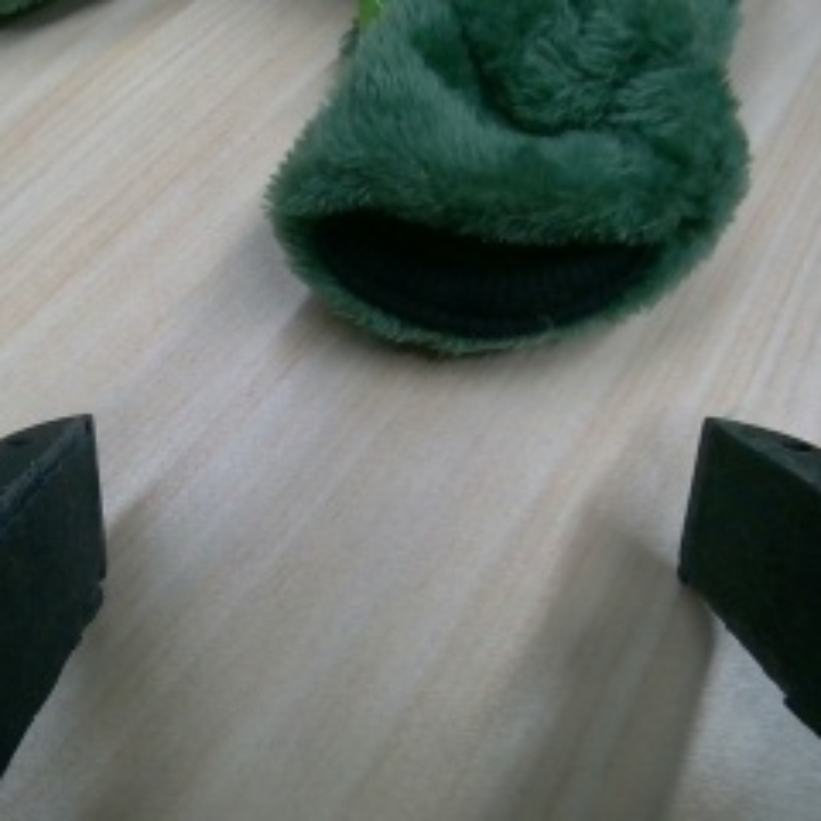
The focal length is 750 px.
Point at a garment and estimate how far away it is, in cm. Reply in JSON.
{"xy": [528, 138], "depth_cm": 10.2}
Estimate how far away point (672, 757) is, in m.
0.093
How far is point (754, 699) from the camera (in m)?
0.096
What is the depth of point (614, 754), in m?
0.093
